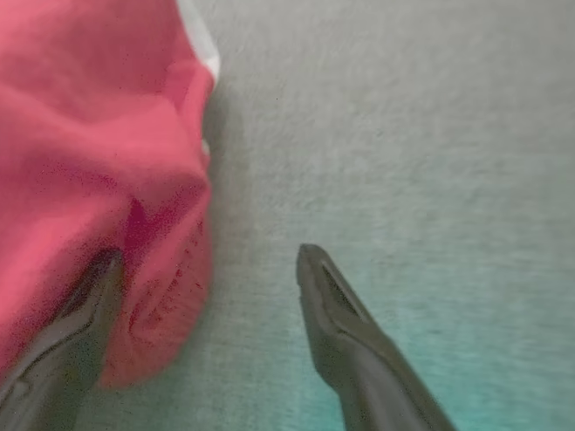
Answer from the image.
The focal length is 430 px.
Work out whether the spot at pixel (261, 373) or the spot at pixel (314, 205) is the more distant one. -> spot at pixel (314, 205)
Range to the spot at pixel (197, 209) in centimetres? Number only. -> 10.3
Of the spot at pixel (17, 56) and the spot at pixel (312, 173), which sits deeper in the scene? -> spot at pixel (312, 173)
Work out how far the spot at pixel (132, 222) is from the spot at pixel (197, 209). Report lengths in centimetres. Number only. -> 1.7
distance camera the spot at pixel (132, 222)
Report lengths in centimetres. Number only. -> 10.1
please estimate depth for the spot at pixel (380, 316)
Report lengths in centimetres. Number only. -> 12.4
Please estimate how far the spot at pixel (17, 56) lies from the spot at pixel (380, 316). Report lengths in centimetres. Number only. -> 11.4
